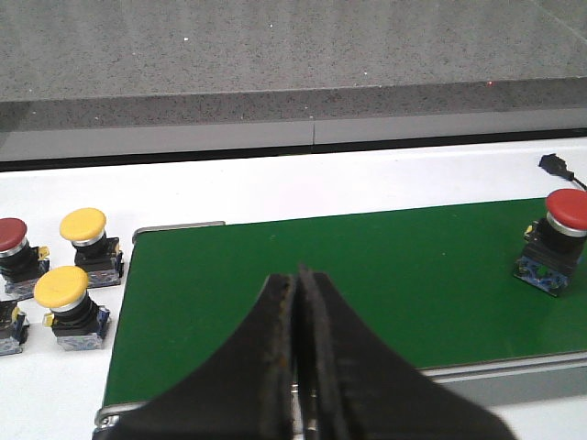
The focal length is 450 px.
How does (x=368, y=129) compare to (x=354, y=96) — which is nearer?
(x=354, y=96)

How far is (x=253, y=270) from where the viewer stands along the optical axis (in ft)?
1.180

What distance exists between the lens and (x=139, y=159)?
58.2 centimetres

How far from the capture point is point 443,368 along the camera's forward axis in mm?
298

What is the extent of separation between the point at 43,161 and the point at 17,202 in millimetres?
71

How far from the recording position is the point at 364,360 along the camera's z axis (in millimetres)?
72

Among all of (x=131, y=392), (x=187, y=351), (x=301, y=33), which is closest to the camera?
(x=131, y=392)

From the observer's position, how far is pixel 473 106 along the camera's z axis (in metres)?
0.562

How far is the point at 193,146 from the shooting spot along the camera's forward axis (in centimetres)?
57.6

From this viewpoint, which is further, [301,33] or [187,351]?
[301,33]

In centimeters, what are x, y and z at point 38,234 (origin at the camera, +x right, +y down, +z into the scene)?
(-27.3, 3.7, 48.5)

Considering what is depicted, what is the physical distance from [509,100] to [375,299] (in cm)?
36.2

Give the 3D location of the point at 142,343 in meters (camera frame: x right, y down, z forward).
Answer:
(-0.105, 0.099, 0.313)

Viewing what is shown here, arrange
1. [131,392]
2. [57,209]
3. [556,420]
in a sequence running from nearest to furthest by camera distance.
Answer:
[131,392]
[556,420]
[57,209]

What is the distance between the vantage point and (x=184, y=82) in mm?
531

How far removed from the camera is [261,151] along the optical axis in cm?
59.1

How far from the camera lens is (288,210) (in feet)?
1.674

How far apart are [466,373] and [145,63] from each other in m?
0.494

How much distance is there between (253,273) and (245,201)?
17.6cm

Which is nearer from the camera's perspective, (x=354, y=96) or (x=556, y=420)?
(x=556, y=420)

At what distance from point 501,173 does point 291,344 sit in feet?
1.757

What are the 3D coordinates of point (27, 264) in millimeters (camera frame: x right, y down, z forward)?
(-236, 57, 401)

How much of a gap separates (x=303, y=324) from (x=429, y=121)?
1.719ft
